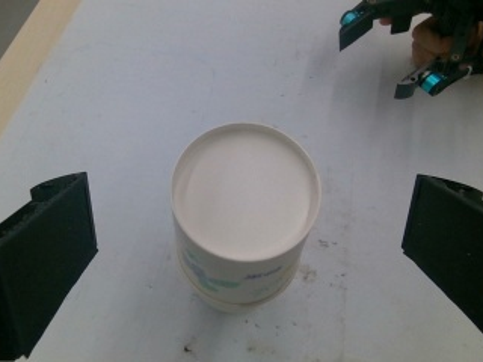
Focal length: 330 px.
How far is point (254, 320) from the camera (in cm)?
26.7
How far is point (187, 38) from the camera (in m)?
0.399
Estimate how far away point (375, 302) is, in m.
0.271
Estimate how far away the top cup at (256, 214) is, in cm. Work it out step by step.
True span ≈ 5.1 cm
Edge pixels: (174, 224), (318, 208)
Span in pixels = √((318 - 174)² + (224 - 208)²) = 145 px
Depth = focal length × true span / span in pixels = 330 × 5.1 / 145 = 11.6 cm
